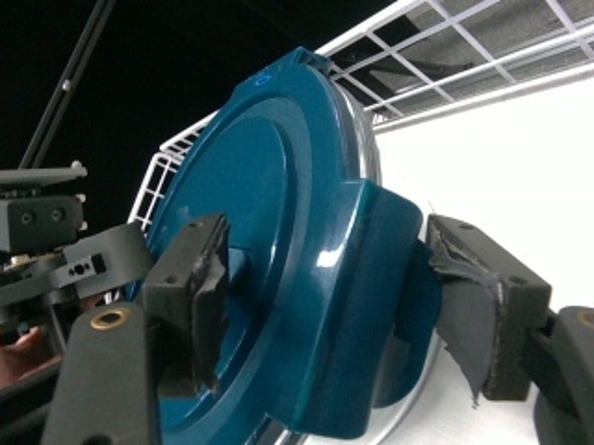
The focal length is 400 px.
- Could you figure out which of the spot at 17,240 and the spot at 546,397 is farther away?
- the spot at 17,240
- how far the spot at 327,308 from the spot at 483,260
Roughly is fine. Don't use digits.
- one inch
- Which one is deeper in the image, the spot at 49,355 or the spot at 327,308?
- the spot at 49,355
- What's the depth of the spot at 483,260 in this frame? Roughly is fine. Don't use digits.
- three inches
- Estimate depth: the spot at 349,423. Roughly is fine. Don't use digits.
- three inches
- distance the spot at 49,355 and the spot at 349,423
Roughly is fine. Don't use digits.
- eight inches
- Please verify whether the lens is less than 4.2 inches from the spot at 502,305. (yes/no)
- yes
